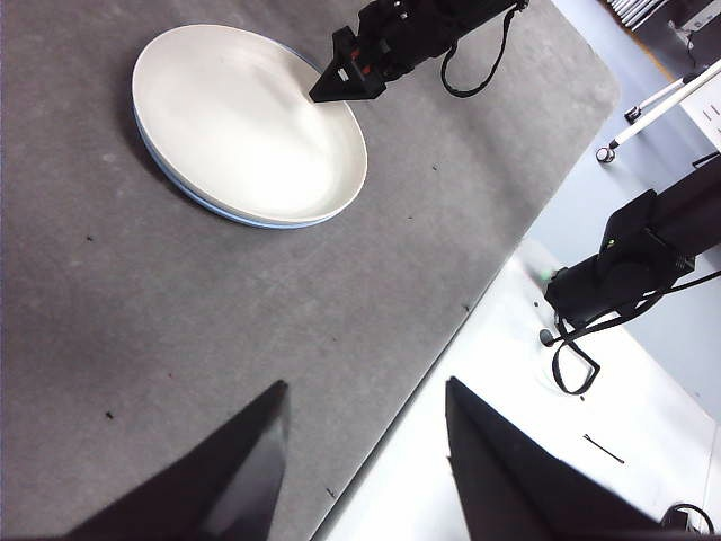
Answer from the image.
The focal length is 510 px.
what's the side-to-side gap from the fingers to the white plate at (242,118) 4.5 inches to the left
What's the lateral misalignment of the black stand at (620,258) relative to the jaws? 8.8 inches to the right
How far away from the viewer does the black stand at (620,258) sit? 18.2 inches
The white plate at (242,118): how far in front of the fingers, along the direction the hand points? 14.7 inches
